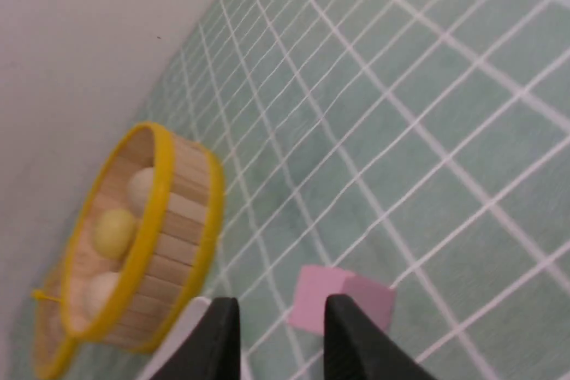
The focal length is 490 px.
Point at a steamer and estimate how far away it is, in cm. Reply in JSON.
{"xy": [173, 229], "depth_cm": 41.3}
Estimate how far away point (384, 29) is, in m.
0.351
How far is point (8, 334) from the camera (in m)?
1.115
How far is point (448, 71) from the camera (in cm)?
28.3
